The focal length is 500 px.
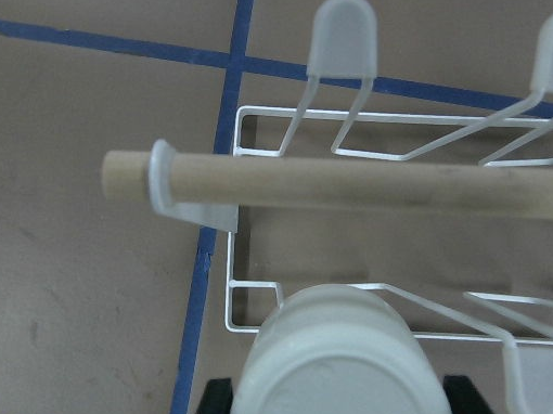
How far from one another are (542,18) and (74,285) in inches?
13.02

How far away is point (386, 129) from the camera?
0.30 meters

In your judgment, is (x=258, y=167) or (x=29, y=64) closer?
(x=258, y=167)

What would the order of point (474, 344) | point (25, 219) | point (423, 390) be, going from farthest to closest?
point (25, 219) > point (474, 344) > point (423, 390)

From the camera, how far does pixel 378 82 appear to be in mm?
307

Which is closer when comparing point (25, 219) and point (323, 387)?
point (323, 387)

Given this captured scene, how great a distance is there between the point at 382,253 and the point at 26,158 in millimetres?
224

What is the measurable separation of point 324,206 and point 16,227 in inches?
9.75

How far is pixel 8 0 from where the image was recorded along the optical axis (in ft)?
1.07

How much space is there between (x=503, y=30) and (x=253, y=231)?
7.81 inches

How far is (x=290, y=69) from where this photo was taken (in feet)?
1.02

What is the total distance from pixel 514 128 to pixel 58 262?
289mm

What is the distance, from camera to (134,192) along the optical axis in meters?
0.14

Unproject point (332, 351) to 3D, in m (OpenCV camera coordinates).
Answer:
(0.014, 0.037, 0.128)

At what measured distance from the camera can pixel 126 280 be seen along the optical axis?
1.002 ft

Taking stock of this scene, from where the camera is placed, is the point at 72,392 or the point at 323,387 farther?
the point at 72,392

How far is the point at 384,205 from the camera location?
131 millimetres

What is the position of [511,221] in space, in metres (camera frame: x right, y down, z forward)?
(0.141, 0.009, 0.295)

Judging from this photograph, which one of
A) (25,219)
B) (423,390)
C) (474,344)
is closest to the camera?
(423,390)

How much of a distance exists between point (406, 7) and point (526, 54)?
0.262ft

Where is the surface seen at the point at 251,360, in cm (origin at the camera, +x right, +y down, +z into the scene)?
(-0.7, 4.4, 14.2)

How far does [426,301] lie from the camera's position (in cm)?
29.3

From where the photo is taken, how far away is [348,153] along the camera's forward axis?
0.996 ft
